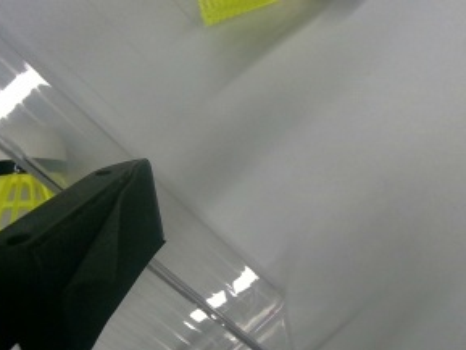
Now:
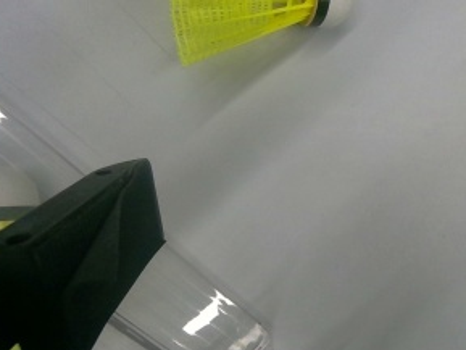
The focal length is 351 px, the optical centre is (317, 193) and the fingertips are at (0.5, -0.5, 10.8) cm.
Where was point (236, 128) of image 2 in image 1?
[255, 95]
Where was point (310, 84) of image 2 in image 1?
[328, 51]
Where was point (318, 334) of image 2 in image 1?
[331, 300]
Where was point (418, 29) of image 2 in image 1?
out of view
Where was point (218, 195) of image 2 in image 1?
[239, 165]
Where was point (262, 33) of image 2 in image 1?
out of view
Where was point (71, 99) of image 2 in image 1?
[97, 60]
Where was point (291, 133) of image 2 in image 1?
[308, 102]
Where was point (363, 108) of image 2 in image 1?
[379, 78]
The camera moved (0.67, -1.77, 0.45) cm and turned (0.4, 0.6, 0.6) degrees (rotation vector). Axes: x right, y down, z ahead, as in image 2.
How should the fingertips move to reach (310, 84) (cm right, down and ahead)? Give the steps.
Same point in image 1: (328, 51)
Lens distortion: small
Corrected for the turn = (328, 51) rotated by (-0.4, -0.6, -0.6) degrees = (323, 54)
Disparity in y = 54 − 84 = -30 px
Pixels from centre = 54 − 193 = -139 px
Depth = (focal length × move down − pixels from centre × move ahead) / disparity = (351 × (-1.77) − (-139) × 0.45) / (-30) = (-621.27 − (-62.55)) / (-30) = -558.72 / (-30) = 18.6 cm
Right of the camera = (x − centre x) × depth / focal length = (310 − 317) × 18.6 / 351 = -0.4 cm
Down from the camera = (y − centre y) × depth / focal length = (84 − 193) × 18.6 / 351 = -5.8 cm
Offset = (right, down, depth) − fingertips = (-0.4, -5.8, 18.6) − (0.5, -0.5, 10.8) = (-0.9, -5.3, 7.8) cm
Would closing now pinch that exact spot? no
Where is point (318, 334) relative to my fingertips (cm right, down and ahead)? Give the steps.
Same point in image 1: (331, 300)
Lens distortion: small
Corrected for the turn = (331, 300) rotated by (-0.4, -0.6, -0.6) degrees = (328, 303)
Disparity in y = 303 − 334 = -31 px
Pixels from centre = 303 − 193 = 110 px
Depth = (focal length × move down − pixels from centre × move ahead) / disparity = (351 × (-1.77) − 110 × 0.45) / (-31) = (-621.27 − 49.5) / (-31) = -670.77 / (-31) = 21.6 cm
Right of the camera = (x − centre x) × depth / focal length = (318 − 317) × 21.6 / 351 = 0.1 cm
Down from the camera = (y − centre y) × depth / focal length = (334 − 193) × 21.6 / 351 = 8.7 cm
Offset = (right, down, depth) − fingertips = (0.1, 8.7, 21.6) − (0.5, -0.5, 10.8) = (-0.4, 9.2, 10.8) cm
Would closing now pinch that exact spot? no
